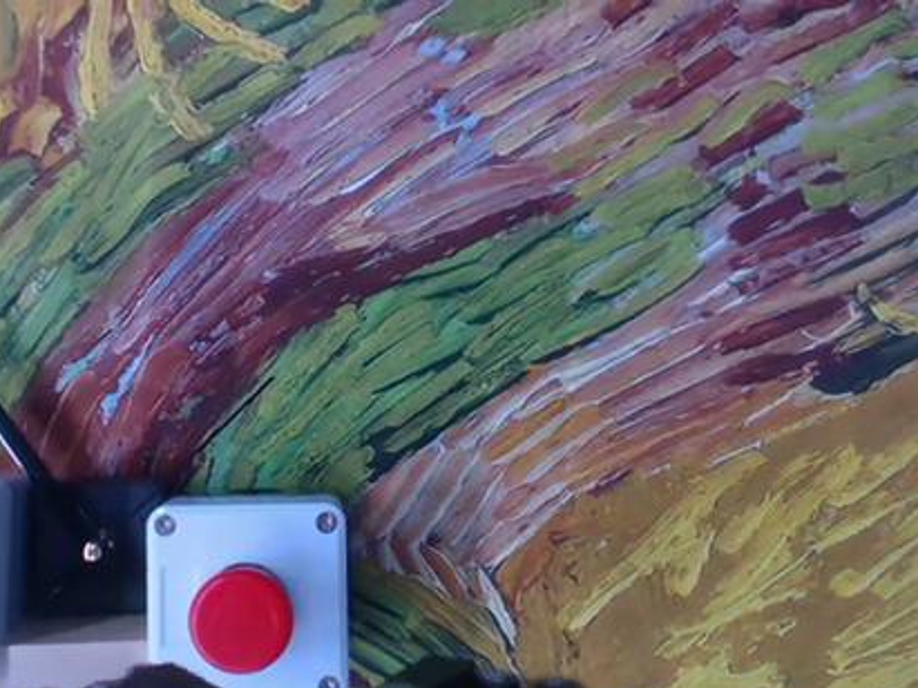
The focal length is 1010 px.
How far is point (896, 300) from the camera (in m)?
0.42
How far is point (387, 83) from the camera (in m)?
0.43
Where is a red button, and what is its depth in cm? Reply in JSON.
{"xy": [240, 613], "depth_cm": 32.9}
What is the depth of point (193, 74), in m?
0.43
